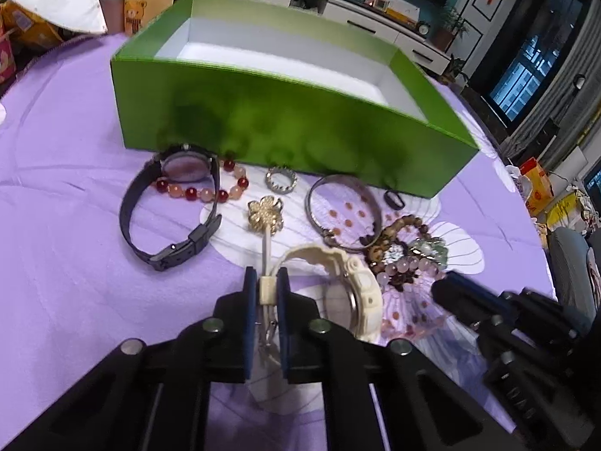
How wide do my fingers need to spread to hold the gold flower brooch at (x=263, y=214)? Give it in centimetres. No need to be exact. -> 2
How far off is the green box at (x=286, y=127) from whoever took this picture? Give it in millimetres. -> 159
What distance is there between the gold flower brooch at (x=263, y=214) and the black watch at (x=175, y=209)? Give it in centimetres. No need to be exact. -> 5
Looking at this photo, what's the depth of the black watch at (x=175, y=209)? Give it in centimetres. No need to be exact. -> 15
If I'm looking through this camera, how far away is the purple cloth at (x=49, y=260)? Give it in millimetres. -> 114
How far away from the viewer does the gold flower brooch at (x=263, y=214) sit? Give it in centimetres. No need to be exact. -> 15
